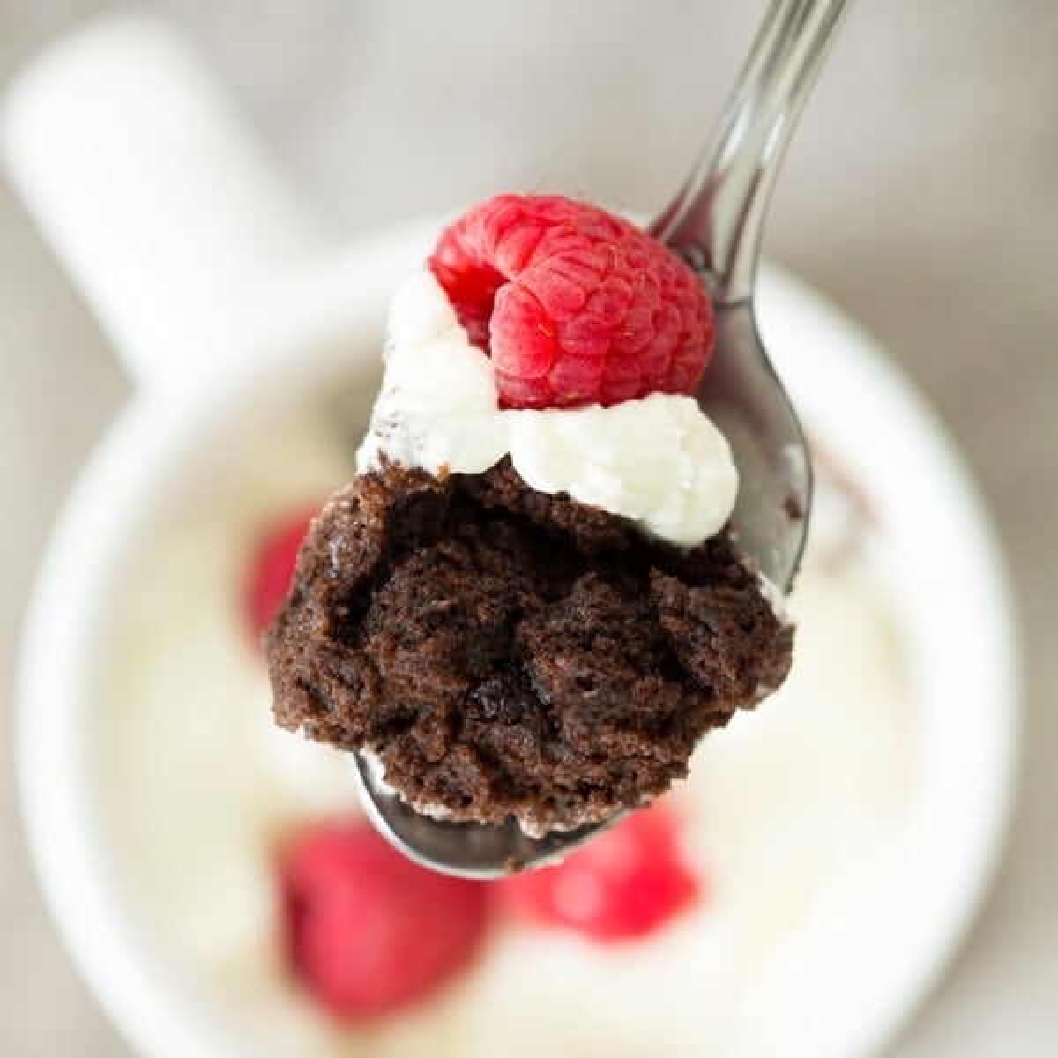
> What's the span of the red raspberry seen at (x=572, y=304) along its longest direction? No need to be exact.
Approximately 22 mm.
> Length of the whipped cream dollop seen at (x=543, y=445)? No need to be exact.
Approximately 28 mm.
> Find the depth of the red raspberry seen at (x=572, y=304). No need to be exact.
Approximately 147 mm.
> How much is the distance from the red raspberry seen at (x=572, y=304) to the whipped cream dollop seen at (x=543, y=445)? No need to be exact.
Approximately 11 mm.
